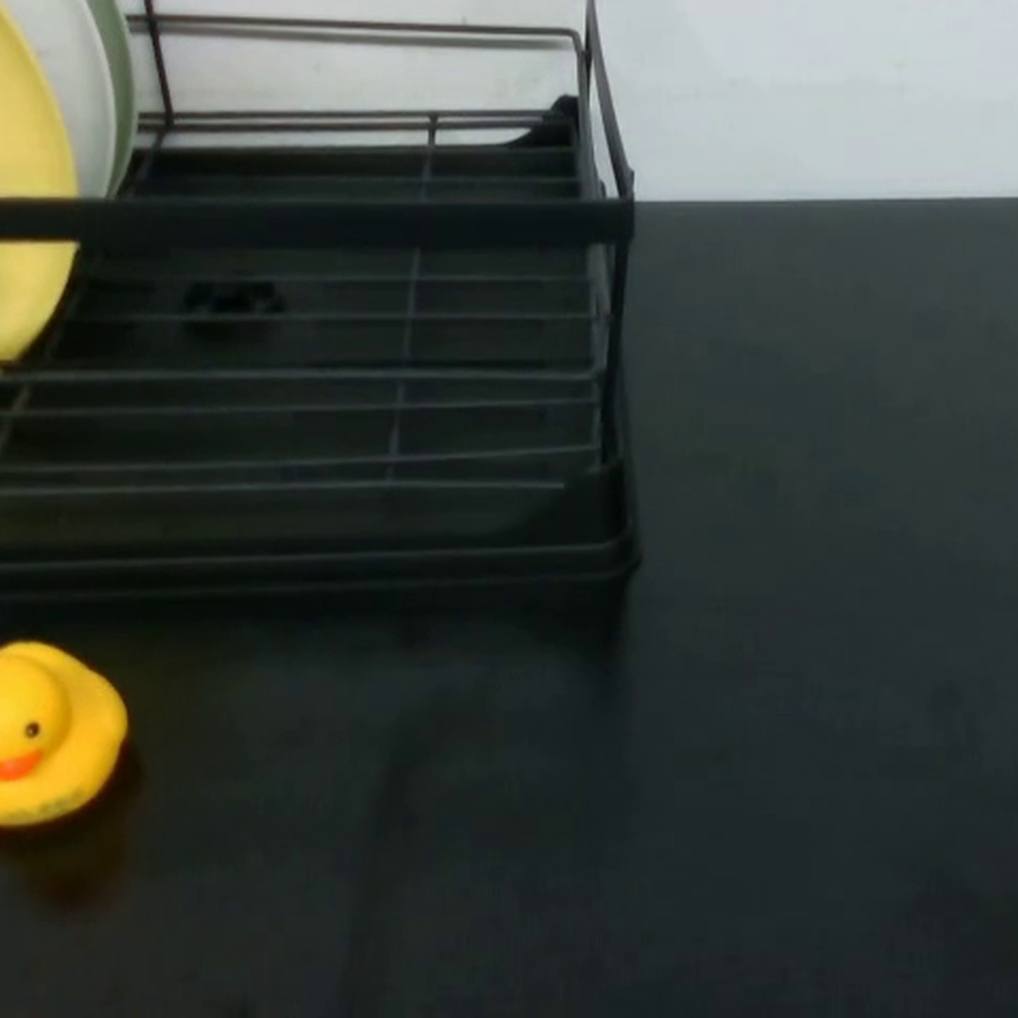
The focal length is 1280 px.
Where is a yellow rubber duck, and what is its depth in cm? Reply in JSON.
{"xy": [60, 711], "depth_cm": 34.0}
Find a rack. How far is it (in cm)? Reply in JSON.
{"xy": [327, 361], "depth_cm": 49.5}
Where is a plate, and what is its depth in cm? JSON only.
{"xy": [34, 168], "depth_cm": 43.9}
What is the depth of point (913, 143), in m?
0.65
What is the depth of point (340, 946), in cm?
32.3
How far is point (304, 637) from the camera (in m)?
0.40
